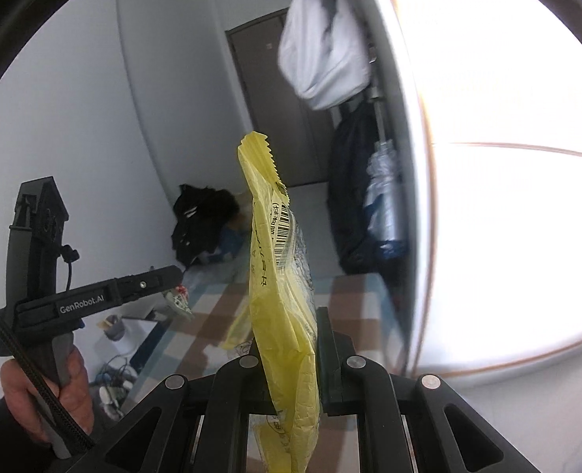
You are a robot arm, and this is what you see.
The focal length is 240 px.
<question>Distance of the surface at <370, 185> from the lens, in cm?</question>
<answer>43.8 cm</answer>
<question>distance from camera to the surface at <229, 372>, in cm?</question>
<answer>6.8 cm</answer>
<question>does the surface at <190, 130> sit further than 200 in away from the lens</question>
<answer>no</answer>
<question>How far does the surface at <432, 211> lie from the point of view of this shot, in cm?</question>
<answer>28.3 cm</answer>
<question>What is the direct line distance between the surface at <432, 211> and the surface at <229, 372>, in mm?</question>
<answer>308 mm</answer>
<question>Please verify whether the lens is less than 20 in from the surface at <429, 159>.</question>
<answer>yes</answer>
